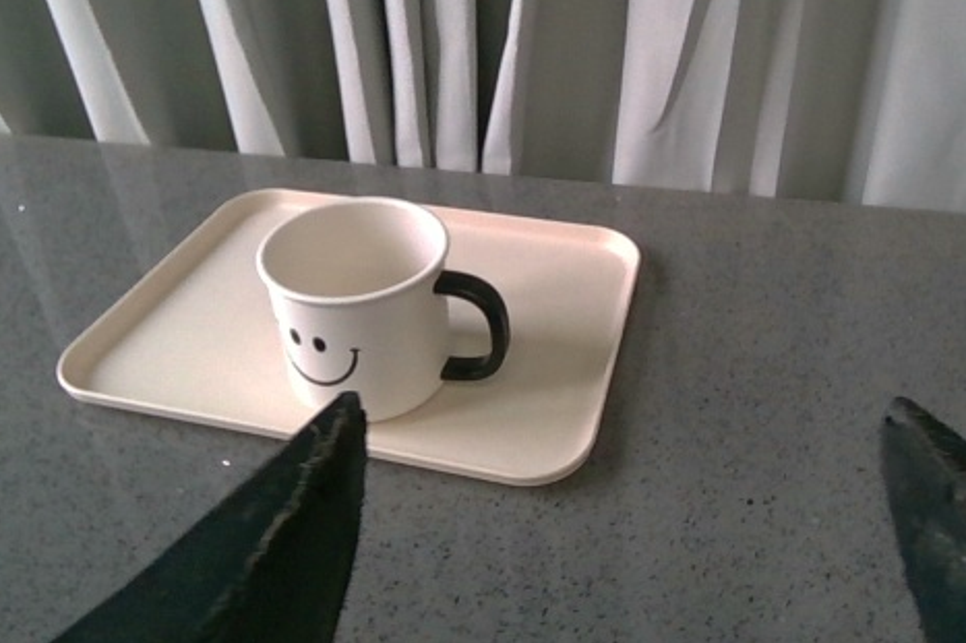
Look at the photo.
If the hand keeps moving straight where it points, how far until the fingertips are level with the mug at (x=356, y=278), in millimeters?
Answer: The mug at (x=356, y=278) is 315 mm ahead.
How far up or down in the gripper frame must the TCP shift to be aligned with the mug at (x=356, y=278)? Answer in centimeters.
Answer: Move 18.4 cm down.
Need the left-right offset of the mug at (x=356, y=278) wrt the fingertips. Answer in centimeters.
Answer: 12.2 cm left, more or less.
